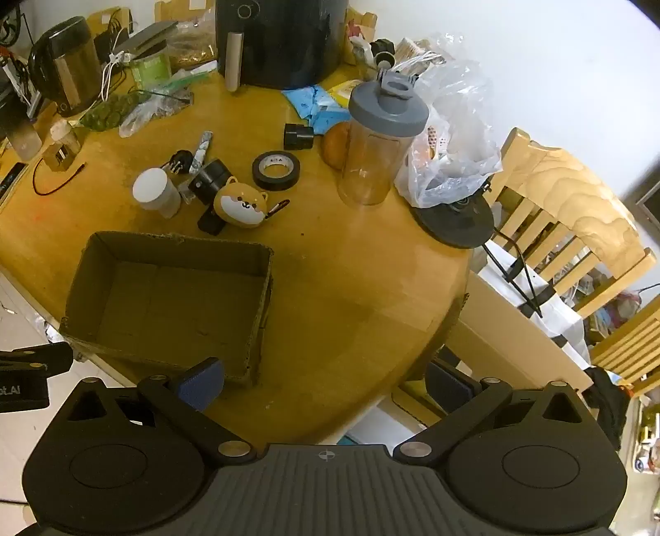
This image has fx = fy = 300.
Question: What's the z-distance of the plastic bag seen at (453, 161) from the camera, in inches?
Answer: That's 16.9 inches.

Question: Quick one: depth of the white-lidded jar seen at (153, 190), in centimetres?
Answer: Estimated at 33.9 centimetres.

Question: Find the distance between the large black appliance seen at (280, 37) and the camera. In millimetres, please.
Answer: Approximately 441 millimetres.

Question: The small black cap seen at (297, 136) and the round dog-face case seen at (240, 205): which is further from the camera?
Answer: My answer is the small black cap.

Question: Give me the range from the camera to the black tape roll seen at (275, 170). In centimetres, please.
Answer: Looks like 45.3 centimetres.

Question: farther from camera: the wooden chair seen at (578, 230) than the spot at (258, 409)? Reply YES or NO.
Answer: YES

